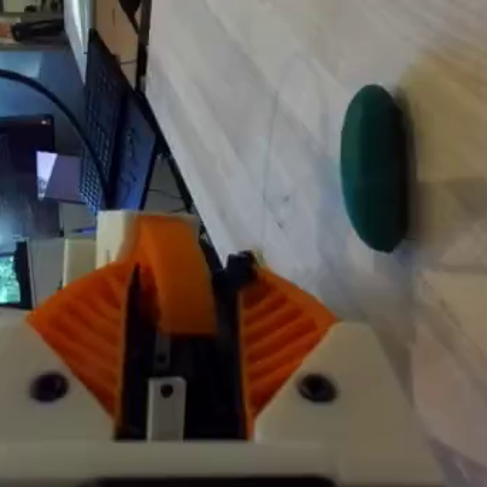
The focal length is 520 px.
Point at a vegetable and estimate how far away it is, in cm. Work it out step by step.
Pixel: (375, 168)
Edges: (376, 84), (376, 250)
Apparent span = 250 - 84 = 166 px
Physical span ≈ 9.0 cm
Distance = focal length * physical span / apparent span = 520 * 9.0 / 166 = 28.2 cm
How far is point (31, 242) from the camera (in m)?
2.096
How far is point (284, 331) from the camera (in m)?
0.160
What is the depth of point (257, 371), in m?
0.146
